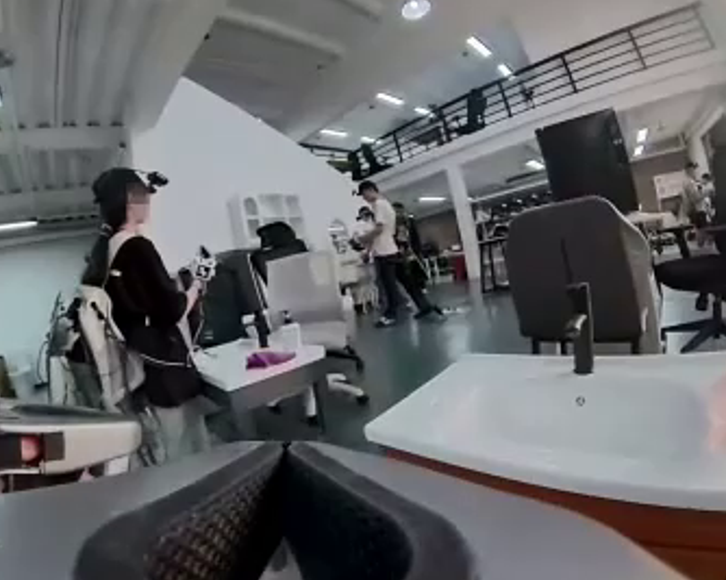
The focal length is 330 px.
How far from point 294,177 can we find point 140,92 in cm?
276.4

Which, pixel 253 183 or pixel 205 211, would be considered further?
pixel 253 183

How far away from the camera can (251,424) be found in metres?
0.988

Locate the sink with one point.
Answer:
(609, 415)

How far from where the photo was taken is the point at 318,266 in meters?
2.032

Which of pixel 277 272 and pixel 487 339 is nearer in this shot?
pixel 277 272

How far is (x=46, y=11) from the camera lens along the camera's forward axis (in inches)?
38.63

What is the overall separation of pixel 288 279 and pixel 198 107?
3094 millimetres

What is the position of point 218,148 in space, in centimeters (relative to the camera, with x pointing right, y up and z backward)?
(-175.4, 179.8, -363.2)

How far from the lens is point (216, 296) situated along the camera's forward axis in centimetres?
241.9

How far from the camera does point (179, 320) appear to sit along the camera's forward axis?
3.231ft

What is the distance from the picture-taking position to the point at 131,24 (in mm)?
1438

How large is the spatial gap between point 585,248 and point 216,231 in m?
3.502

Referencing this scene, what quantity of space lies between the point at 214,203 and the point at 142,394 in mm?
3054

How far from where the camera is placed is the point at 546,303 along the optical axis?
101.9 cm

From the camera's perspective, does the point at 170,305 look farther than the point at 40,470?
Yes

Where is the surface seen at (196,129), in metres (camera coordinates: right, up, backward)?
(-1.951, 1.989, -3.389)

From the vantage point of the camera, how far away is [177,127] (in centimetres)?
314.9
